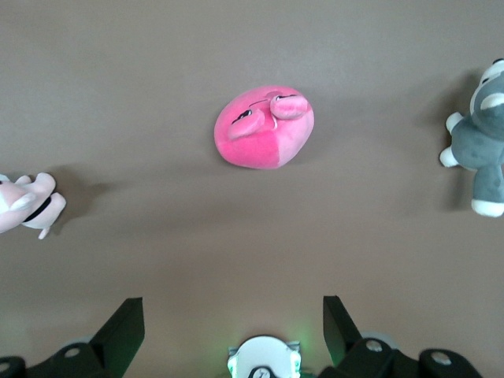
Question: What would it take, sideways and vertically, for the arm to point at the pink toy at (263, 127)?
(1) right: 3.0 cm / down: 12.2 cm (2) right: 3.0 cm / up: 12.2 cm (3) left: 3.0 cm / up: 12.2 cm (4) left: 3.0 cm / down: 12.2 cm
Answer: (2)

Question: How far off is the pink toy at (263, 127) from whoever took this picture?
(1) 23.8 cm (2) 5.4 cm (3) 49.6 cm (4) 11.4 cm
Answer: (3)

